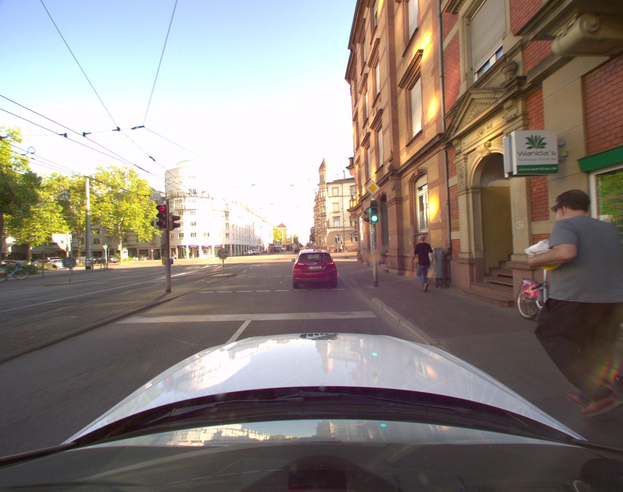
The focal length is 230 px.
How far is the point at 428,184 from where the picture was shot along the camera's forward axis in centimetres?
839

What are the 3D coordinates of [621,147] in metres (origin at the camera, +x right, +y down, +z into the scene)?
(4.03, -1.27, 3.08)

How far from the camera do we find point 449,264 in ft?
23.9

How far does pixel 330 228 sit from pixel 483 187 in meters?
52.8

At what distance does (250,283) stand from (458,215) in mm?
8230

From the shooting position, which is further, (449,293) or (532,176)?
(449,293)

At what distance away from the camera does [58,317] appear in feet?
17.2

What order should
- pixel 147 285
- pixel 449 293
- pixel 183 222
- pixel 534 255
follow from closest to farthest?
pixel 534 255 < pixel 449 293 < pixel 147 285 < pixel 183 222

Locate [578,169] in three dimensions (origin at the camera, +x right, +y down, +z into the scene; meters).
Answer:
(4.04, -1.14, 3.58)

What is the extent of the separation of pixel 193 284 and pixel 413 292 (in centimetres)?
883

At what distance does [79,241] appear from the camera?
55.8 metres

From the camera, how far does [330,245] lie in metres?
59.2

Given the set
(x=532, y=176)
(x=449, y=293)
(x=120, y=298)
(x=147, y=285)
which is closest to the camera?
(x=532, y=176)

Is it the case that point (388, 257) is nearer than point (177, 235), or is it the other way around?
point (388, 257)

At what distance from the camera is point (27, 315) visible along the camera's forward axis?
560 cm

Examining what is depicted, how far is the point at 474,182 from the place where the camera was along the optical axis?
20.7ft

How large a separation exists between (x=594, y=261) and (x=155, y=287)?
450 inches

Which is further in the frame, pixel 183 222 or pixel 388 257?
pixel 183 222

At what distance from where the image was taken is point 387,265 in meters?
11.9

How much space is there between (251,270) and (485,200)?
548 inches

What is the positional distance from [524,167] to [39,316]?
10.2 m

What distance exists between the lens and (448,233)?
728 centimetres

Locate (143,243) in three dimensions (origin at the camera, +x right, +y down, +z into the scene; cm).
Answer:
(-4856, -18, 6563)
